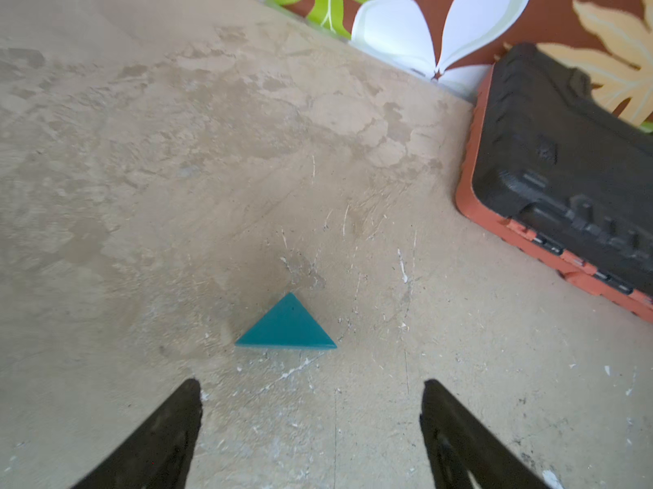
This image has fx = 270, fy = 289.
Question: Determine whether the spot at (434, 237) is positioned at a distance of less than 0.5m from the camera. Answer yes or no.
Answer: Yes

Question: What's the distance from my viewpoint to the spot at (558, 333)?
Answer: 0.246m

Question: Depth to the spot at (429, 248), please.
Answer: 0.238m

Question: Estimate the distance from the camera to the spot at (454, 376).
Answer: 0.206m

